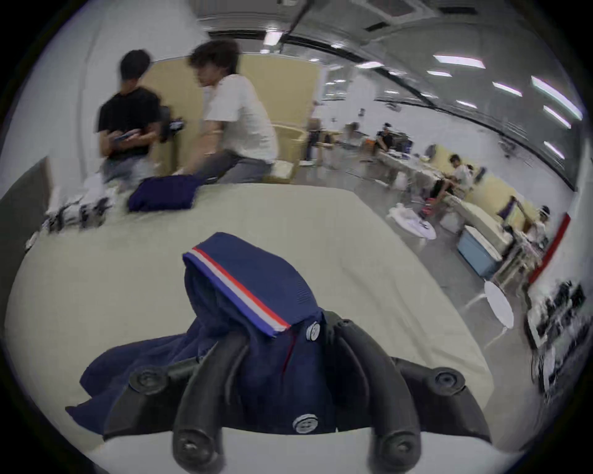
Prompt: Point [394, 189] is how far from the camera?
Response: 297.7 centimeters, roughly.

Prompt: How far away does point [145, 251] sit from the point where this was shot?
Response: Point [145, 251] sits about 36.7 centimeters away.

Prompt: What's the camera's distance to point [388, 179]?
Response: About 355.7 centimeters.

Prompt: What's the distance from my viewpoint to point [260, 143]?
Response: Roughly 84.9 centimeters from the viewpoint.

